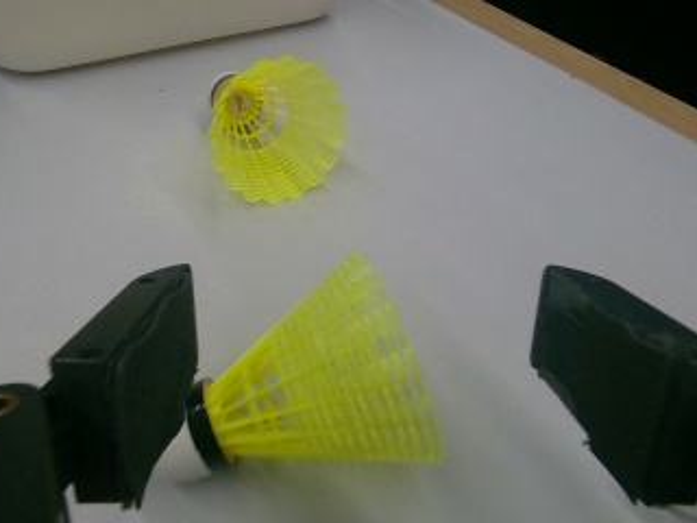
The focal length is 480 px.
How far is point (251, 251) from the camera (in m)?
0.203
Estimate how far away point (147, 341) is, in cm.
7.2
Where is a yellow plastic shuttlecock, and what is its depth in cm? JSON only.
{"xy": [277, 107], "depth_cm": 23.0}
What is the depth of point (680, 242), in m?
0.236
